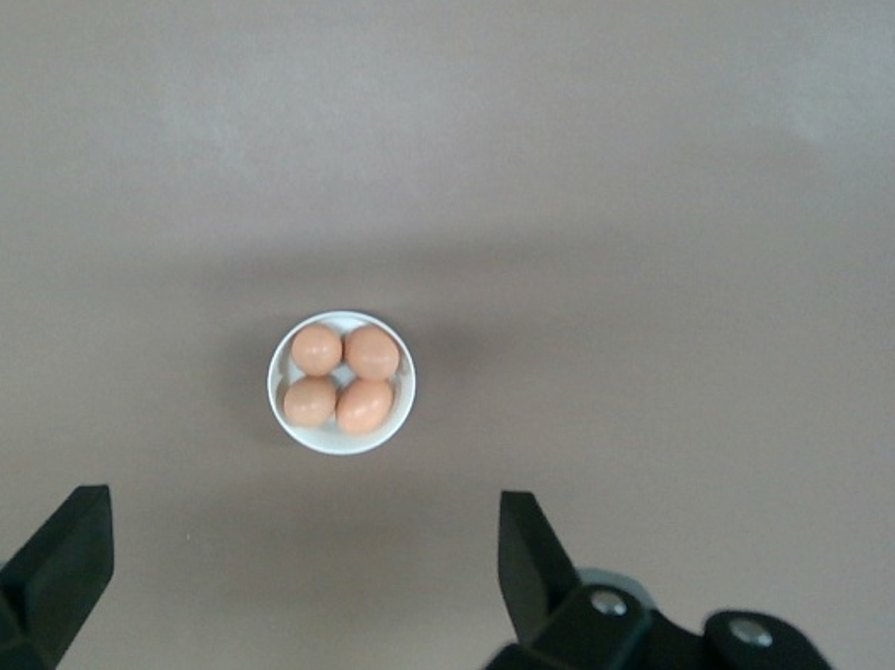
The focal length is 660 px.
Tell me the distance from the viewpoint to the egg @ column 363, row 407. Use inches. Answer in a sentence.
Answer:
Measured from the camera, the egg @ column 363, row 407 is 21 in away.
need to line the fingers up with the egg @ column 363, row 407, which way, left or right? Answer in a sentence.
Answer:
With respect to the fingers, the egg @ column 363, row 407 is located on the right.
Measured only along the gripper's pointing direction, how far away from the fingertips is the white bowl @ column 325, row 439 (inches)? Answer in a sentence.
Answer:
In the gripper's forward direction, the gap from the tips to the white bowl measures 14 in.
